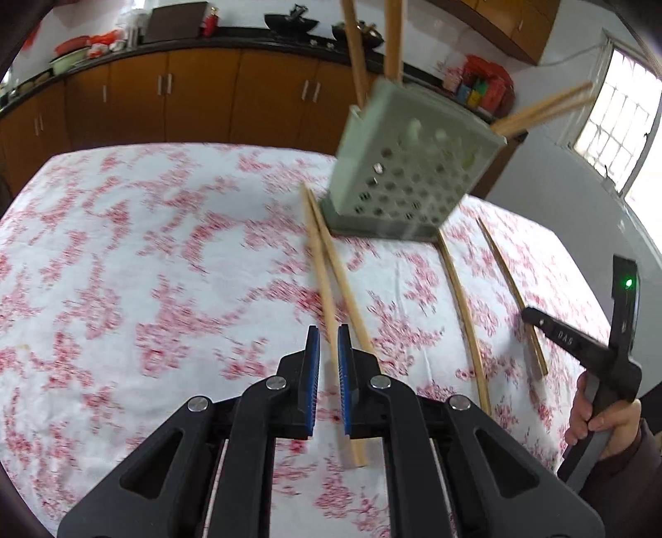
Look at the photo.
please estimate depth for the surface at (430, 249)
Round it. Tell me briefly.
The depth at the surface at (430, 249) is 27 centimetres.
Estimate depth: the surface at (349, 85). Round it. Answer in a sentence.
Measured from the camera, the surface at (349, 85) is 105 centimetres away.
Of the surface at (395, 310) and the surface at (320, 145), which one is farther from the camera? Answer in a sentence.
Of the two, the surface at (320, 145) and the surface at (395, 310), the farther is the surface at (320, 145).
what is distance of the surface at (226, 111) to the camera
Round it. Answer in a sentence.
In this image, the depth of the surface at (226, 111) is roughly 105 centimetres.
Is it the case that the surface at (190, 204) is closer to the camera than the surface at (398, 106)? (Y/N)
N.
Could you work out the distance between the surface at (430, 249) and the surface at (398, 106)? Round it. Answer in a sentence.
Measured point to point, the surface at (430, 249) and the surface at (398, 106) are 17 centimetres apart.
Distance of the surface at (320, 145) relative to the surface at (349, 85)? Round it. Answer in a sentence.
The real-world distance between the surface at (349, 85) and the surface at (320, 145) is approximately 39 centimetres.
